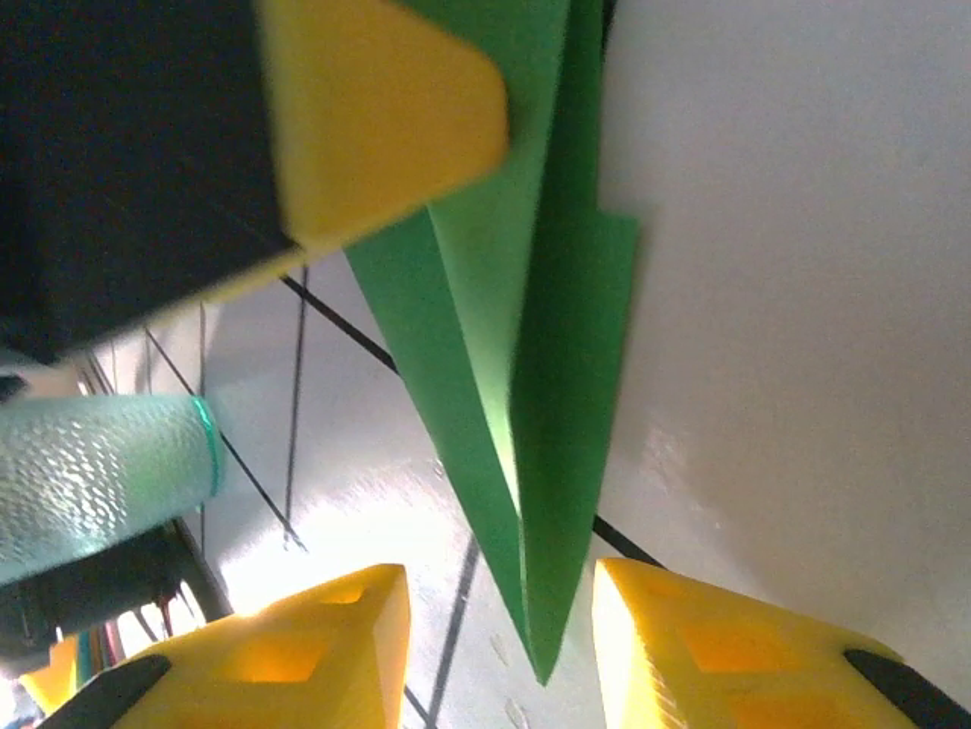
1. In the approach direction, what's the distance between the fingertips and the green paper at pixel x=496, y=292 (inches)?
1.5
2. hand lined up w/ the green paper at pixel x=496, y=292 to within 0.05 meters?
Yes.
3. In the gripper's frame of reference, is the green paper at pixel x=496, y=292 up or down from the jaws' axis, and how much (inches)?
1.4 up
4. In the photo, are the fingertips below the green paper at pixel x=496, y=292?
Yes.
